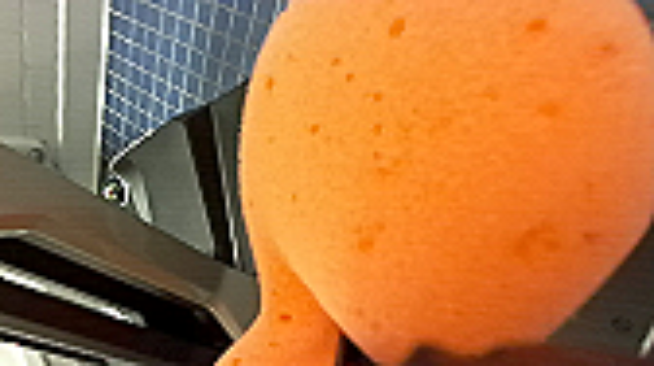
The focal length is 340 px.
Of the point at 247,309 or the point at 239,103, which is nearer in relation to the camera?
the point at 247,309

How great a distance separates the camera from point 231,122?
1.476 ft

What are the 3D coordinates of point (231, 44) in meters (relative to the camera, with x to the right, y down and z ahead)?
(-0.177, -0.290, 0.696)

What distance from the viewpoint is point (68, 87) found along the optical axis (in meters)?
0.89

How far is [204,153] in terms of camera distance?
1.466ft

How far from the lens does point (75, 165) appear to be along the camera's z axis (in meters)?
0.99

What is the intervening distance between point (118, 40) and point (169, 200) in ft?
2.12

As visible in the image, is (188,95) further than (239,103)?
Yes

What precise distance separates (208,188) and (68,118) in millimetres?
748

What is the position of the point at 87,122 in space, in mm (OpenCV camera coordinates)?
(-655, -181, 963)

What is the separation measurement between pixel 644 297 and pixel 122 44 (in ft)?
3.47

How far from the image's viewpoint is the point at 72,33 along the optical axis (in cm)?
84.8

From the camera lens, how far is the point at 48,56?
0.84 metres

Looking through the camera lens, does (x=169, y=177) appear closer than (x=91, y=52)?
Yes

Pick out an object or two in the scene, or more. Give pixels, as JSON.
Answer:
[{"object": "orange-red sponge", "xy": [430, 177]}]

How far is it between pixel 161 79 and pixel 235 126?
498 millimetres

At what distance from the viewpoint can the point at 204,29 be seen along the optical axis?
72.4 centimetres

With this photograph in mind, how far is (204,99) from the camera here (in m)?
0.77
